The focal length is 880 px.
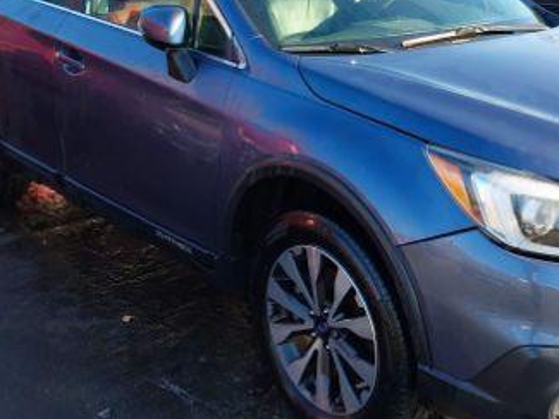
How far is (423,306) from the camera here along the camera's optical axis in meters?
2.43

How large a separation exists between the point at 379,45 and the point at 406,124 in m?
0.72

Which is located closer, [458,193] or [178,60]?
[458,193]

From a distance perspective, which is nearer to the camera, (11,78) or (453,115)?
(453,115)

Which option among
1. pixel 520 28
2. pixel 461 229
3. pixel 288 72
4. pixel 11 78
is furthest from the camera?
pixel 11 78

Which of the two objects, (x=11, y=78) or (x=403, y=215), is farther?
(x=11, y=78)

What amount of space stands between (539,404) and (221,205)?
1.33 m

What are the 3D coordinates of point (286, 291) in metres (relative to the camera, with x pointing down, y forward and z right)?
(0.27, 3.01, 0.03)

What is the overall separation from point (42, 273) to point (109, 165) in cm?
89

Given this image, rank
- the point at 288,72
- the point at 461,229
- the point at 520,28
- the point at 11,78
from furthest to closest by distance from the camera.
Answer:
the point at 11,78
the point at 520,28
the point at 288,72
the point at 461,229

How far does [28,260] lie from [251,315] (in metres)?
1.75

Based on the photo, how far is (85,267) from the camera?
4408mm

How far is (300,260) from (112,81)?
3.93 ft

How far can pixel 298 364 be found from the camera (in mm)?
3013

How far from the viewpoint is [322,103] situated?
8.99ft

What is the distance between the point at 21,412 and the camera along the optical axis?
323cm

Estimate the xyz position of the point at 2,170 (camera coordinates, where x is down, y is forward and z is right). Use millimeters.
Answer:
(-216, 4890, -1468)

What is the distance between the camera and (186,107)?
3.21 meters

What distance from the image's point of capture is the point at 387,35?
3274 millimetres

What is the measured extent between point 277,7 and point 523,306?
153cm

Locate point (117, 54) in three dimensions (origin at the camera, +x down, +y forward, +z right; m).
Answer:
(-0.62, 3.55, -0.64)

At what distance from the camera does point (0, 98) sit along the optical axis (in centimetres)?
454

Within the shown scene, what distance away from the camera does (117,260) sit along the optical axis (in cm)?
447
